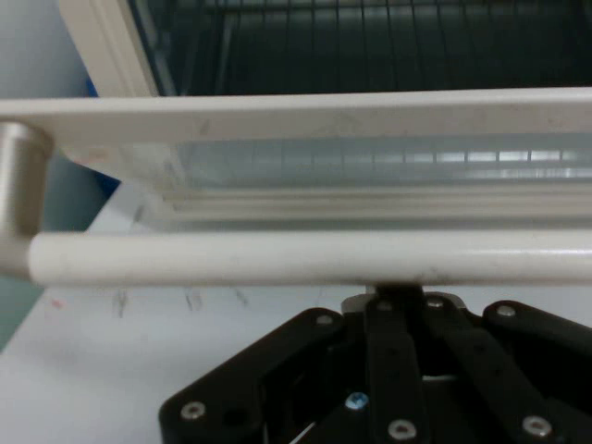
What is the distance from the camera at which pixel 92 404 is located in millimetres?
369

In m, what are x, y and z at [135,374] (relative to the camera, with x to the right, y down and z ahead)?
(-0.108, 0.103, 0.379)

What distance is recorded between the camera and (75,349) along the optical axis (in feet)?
1.290

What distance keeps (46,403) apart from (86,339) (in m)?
0.048

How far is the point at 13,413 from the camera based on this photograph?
0.370 metres

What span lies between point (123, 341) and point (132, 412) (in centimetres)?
5.1

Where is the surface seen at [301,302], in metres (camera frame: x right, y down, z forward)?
(0.003, 0.058, 0.403)

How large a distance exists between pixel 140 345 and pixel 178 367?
0.034 m

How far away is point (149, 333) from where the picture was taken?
0.397m

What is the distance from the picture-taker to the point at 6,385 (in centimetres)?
38.1

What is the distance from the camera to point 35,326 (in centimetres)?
40.9

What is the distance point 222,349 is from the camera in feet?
1.260

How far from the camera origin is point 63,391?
375mm

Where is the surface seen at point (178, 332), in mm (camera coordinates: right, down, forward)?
(-83, 79, 396)

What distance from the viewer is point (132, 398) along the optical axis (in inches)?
14.56
